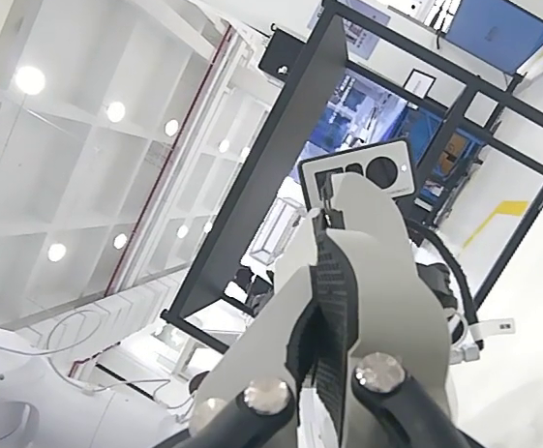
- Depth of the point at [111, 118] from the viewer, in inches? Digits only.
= 131.3
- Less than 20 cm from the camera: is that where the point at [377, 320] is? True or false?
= true
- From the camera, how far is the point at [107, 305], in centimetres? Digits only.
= 398.8
